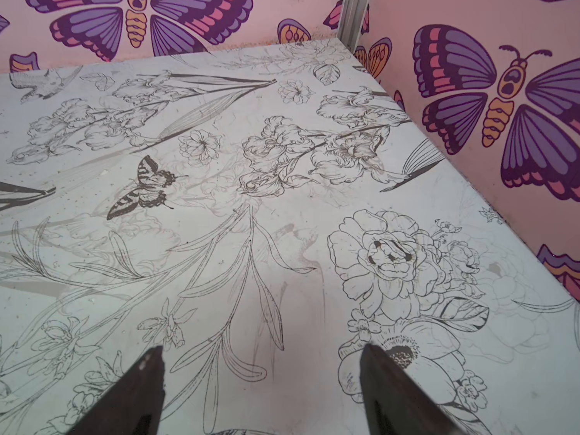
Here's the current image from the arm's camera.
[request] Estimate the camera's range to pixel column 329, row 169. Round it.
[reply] I'd estimate 0.32 m.
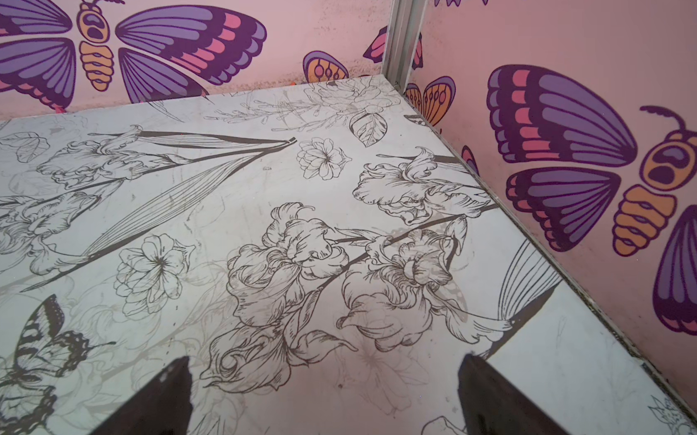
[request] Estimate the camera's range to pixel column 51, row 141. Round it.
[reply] I'd estimate 0.27 m.
